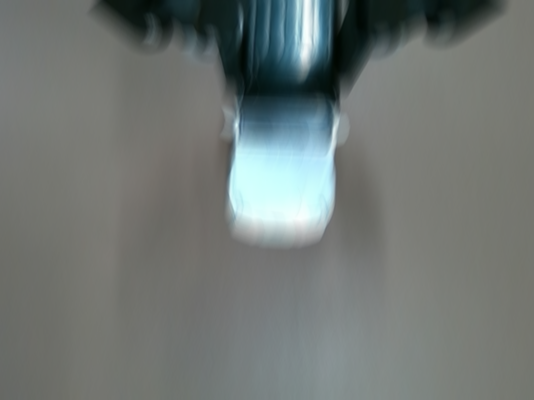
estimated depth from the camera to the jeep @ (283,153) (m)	0.15
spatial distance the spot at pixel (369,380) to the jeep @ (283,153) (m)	0.12
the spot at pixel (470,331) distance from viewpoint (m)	0.17
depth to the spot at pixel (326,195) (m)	0.16
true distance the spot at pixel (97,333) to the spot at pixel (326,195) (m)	0.14
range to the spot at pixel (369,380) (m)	0.17
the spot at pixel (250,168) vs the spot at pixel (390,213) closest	spot at pixel (250,168)
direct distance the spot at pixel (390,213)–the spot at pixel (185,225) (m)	0.11
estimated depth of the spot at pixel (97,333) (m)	0.18
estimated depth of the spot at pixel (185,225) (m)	0.18
